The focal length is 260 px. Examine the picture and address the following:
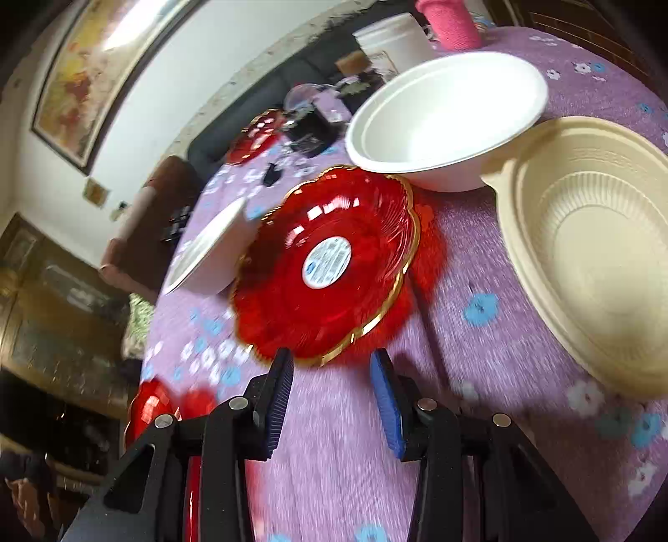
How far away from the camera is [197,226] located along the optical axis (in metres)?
0.452

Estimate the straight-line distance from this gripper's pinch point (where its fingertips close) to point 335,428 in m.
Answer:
0.046

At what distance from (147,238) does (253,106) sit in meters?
0.910

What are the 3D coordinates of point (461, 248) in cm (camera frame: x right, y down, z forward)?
(7.8, -2.3, 13.7)

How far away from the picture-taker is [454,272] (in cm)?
13.4

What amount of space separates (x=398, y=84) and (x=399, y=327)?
0.198 m

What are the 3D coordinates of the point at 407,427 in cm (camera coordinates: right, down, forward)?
(2.4, 4.4, 6.9)

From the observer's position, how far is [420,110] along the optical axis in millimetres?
169

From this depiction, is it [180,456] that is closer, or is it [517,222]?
[180,456]

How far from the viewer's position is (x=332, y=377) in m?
0.150

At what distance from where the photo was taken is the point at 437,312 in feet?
0.429

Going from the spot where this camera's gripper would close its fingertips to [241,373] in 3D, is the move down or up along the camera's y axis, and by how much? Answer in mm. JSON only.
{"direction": "down", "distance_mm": 36}

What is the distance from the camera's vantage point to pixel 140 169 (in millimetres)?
1471

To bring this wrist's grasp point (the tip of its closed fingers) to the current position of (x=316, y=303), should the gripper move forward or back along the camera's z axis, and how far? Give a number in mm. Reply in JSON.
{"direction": "forward", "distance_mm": 53}

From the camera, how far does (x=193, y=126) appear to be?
1.291m

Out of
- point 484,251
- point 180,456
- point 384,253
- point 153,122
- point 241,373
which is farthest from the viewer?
point 153,122

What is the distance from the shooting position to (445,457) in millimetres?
52

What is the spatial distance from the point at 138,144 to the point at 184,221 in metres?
0.948

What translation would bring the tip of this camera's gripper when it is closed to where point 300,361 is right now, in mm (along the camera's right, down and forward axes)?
(-19, 8, 20)

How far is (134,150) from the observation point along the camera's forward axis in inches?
51.72

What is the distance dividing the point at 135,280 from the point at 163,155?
3.487ft

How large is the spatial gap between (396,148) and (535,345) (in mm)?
169

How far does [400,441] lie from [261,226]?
0.212 metres

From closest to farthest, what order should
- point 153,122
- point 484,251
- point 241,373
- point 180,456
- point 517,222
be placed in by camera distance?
point 180,456, point 517,222, point 484,251, point 241,373, point 153,122

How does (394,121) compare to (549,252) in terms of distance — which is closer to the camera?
(549,252)

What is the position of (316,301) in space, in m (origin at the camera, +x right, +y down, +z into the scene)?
(-0.010, 0.010, 0.183)

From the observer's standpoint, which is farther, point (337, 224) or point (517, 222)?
point (337, 224)
